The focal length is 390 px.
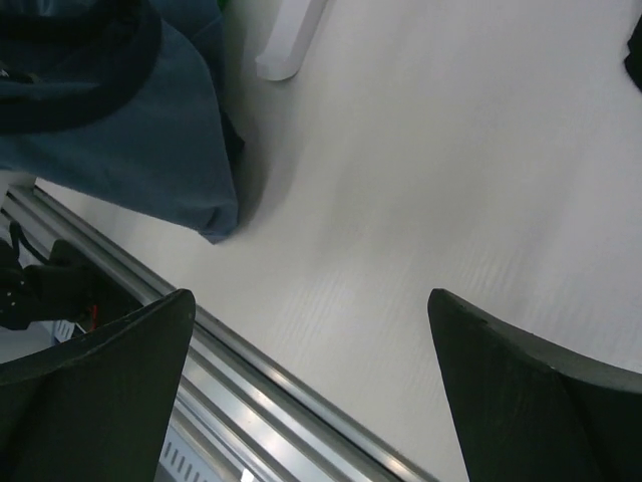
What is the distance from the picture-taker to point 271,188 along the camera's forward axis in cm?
35.2

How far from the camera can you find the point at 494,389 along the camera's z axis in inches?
3.81

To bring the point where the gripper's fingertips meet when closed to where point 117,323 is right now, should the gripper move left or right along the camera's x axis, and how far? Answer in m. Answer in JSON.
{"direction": "left", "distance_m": 0.051}

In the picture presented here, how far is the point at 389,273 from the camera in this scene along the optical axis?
28.6 cm

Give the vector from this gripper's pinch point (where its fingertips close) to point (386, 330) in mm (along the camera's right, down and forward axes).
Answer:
(51, 42, 134)

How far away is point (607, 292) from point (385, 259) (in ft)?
0.442

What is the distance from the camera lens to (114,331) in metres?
0.099

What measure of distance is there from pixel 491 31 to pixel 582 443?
0.280m

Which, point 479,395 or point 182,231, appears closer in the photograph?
point 479,395

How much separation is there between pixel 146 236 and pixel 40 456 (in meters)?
0.401

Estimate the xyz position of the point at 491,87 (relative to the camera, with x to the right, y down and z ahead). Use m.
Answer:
(0.115, -0.105, 0.263)

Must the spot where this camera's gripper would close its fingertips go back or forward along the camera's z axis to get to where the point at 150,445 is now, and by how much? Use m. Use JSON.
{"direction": "back", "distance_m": 0.039}

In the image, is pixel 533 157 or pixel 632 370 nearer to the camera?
pixel 632 370

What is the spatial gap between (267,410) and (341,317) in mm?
106

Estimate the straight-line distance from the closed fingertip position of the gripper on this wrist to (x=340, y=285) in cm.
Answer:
15.9

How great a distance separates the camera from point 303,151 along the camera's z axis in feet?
1.111

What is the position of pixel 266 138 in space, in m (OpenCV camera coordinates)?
(-0.050, -0.098, 0.362)

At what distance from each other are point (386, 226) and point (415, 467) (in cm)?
16.7

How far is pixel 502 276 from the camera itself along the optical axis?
248 millimetres

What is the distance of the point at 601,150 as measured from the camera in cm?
22.7

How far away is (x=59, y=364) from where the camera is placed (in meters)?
0.078

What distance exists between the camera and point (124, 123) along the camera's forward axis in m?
0.247

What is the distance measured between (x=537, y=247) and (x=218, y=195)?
233mm

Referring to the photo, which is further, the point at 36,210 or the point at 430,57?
the point at 36,210

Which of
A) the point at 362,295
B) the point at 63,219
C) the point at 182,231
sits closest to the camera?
the point at 362,295

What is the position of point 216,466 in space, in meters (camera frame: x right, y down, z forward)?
(-0.094, 0.199, 0.349)

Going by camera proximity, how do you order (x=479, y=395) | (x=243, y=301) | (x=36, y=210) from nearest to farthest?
(x=479, y=395), (x=243, y=301), (x=36, y=210)
